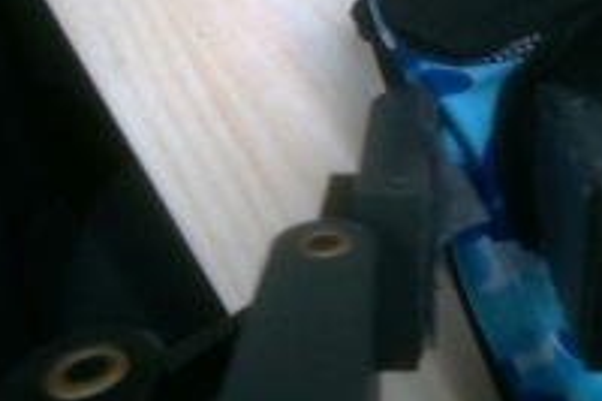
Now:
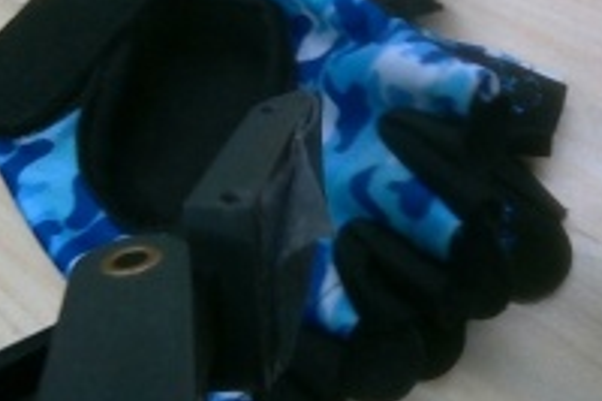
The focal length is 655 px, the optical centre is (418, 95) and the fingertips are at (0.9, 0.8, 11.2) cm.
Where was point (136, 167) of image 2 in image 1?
[538, 154]
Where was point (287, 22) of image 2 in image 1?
out of view
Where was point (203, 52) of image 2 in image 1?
out of view
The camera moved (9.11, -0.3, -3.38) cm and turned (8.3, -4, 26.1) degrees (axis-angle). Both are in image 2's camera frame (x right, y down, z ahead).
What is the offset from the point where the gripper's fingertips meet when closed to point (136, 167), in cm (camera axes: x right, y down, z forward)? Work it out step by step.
Match in image 1: (538, 154)
Lens distortion: small
Without the rotation = (538, 154) rotated by (-8.3, 4, -26.1) degrees = (623, 178)
Parallax in x = 623 - 136 = 487 px
Pixels from centre = 623 - 418 = 205 px
Depth = (focal length * move right - pixels from centre * move ahead) / parallax = (655 * 9.11 - 205 * (-3.38)) / 487 = (5967.05 - (-692.9)) / 487 = 6659.95 / 487 = 13.7 cm
Right of the camera = (x - centre x) * depth / focal length = (136 - 418) * 13.7 / 655 = -5.9 cm
Down from the camera = (y - centre y) * depth / focal length = (167 - 95) * 13.7 / 655 = 1.5 cm
Offset = (right, down, depth) - fingertips = (-5.9, 1.5, 13.7) - (0.9, 0.8, 11.2) = (-6.8, 0.7, 2.5) cm
Between the fingers? no
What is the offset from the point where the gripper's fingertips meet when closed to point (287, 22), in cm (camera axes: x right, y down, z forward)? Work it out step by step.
Match in image 1: out of view, so can't triangulate
Depth ~ 13.9 cm
Right of the camera = (x - centre x) * depth / focal length = (287 - 418) * 13.9 / 655 = -2.8 cm
Down from the camera = (y - centre y) * depth / focal length = (22 - 95) * 13.9 / 655 = -1.5 cm
Offset = (right, down, depth) - fingertips = (-2.8, -1.5, 13.9) - (0.9, 0.8, 11.2) = (-3.7, -2.3, 2.7) cm
Between the fingers? no
